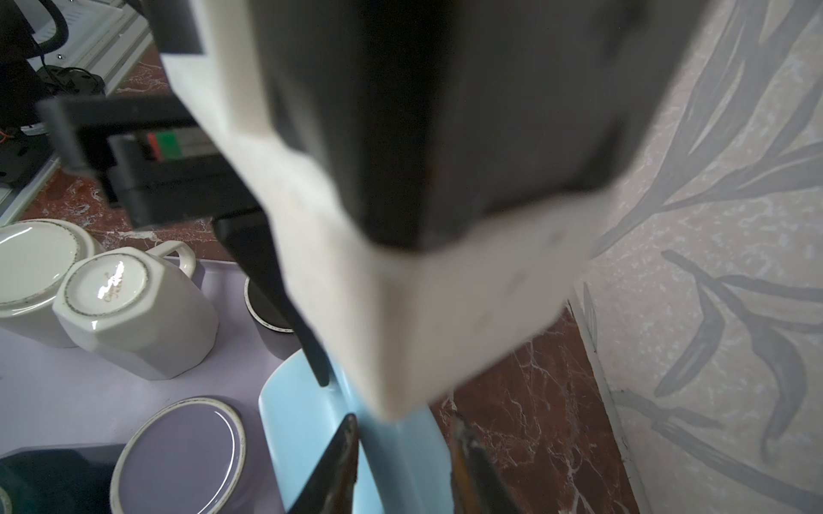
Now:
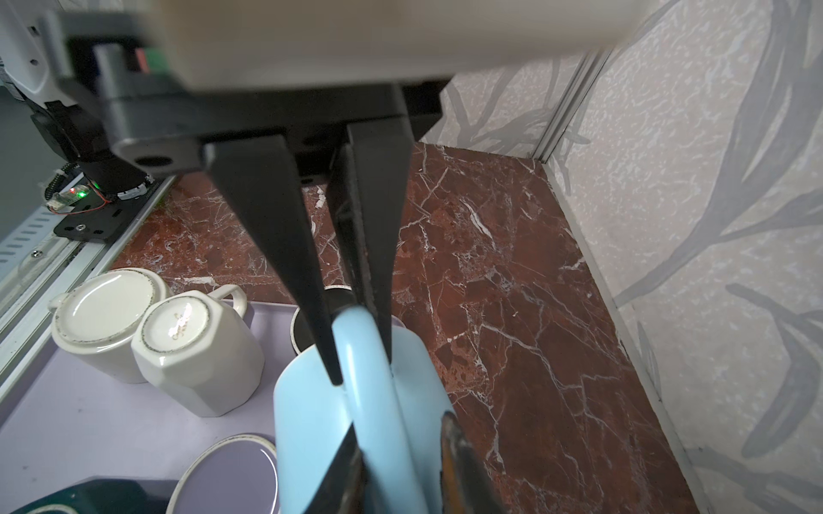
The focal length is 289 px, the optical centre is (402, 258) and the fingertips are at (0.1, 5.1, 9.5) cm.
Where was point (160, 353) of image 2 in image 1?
[91, 317]
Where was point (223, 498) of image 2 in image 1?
[176, 460]
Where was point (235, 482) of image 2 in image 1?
[188, 444]
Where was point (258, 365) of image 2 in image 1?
[211, 326]
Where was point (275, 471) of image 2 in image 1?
[232, 433]
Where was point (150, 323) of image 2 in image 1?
[75, 283]
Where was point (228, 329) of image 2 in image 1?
[172, 289]
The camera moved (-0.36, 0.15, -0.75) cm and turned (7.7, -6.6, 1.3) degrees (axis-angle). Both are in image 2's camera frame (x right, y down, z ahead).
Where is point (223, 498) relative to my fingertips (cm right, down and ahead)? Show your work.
Same point in image 1: (176, 460)
Lens distortion: small
Corrected for the turn = (176, 460) rotated by (-7.7, 6.6, -1.3) degrees = (210, 509)
Disparity in x = 210 - 223 = -13 px
Pixels from centre = 210 - 402 = -192 px
Depth = (focal length * move right - pixels from centre * move ahead) / disparity = (289 * (-0.36) - (-192) * (-0.75)) / (-13) = (-104.04 - 144) / (-13) = -248.04 / (-13) = 19.1 cm
Right of the camera ~ -11.8 cm
Down from the camera ~ 14.8 cm
From the fingertips = (right, down, depth) - fingertips = (-11.8, 14.8, 19.1) - (0.1, 5.1, 9.5) = (-11.9, 9.7, 9.6) cm
Between the fingers? no
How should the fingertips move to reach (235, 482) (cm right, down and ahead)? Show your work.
Same point in image 1: (188, 444)
Lens distortion: small, but non-square pixels can throw off triangulation
Estimated depth ~ 20.0 cm
Right of the camera ~ -11.6 cm
Down from the camera ~ 14.4 cm
From the fingertips = (right, down, depth) - fingertips = (-11.6, 14.4, 20.0) - (0.1, 5.1, 9.5) = (-11.7, 9.3, 10.5) cm
Between the fingers? no
